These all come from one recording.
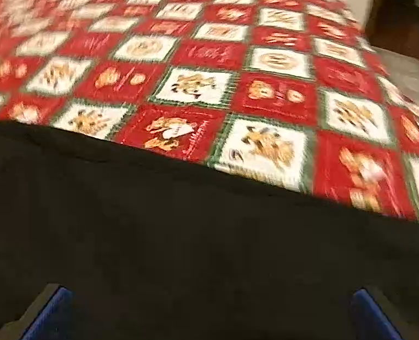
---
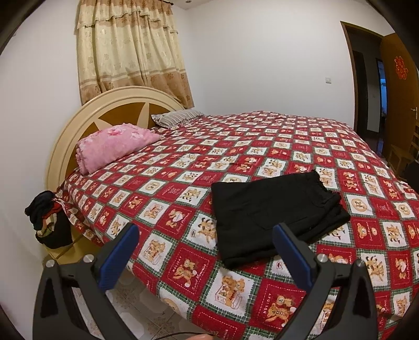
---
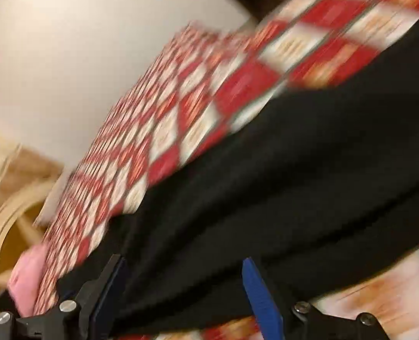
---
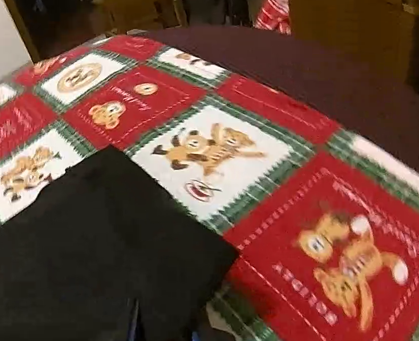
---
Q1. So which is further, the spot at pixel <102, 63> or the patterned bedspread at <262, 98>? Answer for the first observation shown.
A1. spot at pixel <102, 63>

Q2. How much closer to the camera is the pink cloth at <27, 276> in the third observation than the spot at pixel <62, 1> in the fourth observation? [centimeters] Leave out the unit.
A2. 211.2

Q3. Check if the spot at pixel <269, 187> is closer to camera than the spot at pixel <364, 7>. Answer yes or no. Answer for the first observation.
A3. yes

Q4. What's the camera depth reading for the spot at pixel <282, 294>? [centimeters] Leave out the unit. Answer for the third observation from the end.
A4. 18.3

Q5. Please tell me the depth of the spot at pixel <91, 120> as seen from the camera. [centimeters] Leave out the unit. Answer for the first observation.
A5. 35.5

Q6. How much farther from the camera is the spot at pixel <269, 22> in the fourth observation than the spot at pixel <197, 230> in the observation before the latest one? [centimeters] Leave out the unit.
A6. 73.8

